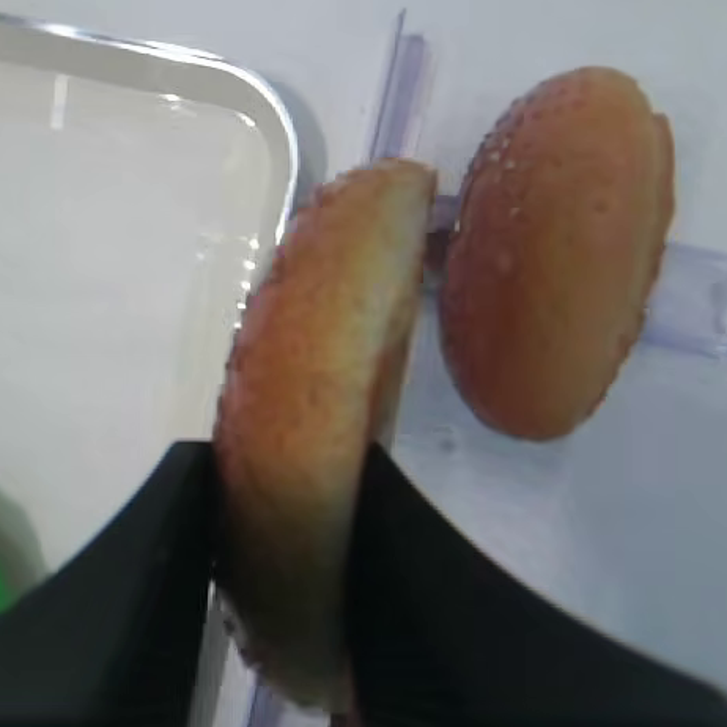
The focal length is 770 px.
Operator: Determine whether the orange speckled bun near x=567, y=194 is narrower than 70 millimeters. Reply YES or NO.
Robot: YES
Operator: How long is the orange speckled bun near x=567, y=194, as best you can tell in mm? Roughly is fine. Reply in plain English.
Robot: Around 86 millimeters long.
